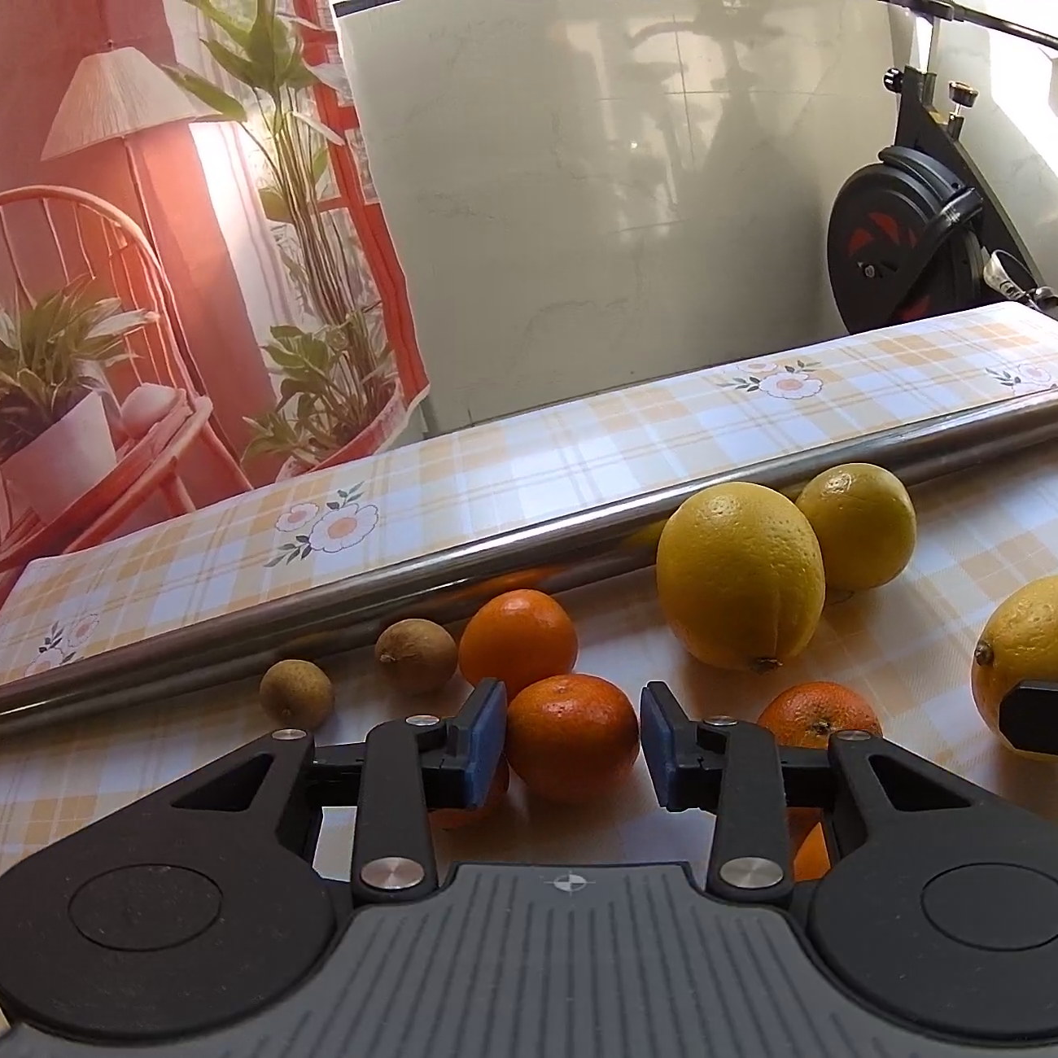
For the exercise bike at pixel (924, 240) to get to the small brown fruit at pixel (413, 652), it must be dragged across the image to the left.
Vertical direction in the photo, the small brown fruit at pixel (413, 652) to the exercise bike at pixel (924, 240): up.
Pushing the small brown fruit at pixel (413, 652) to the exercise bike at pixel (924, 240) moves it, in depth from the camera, farther
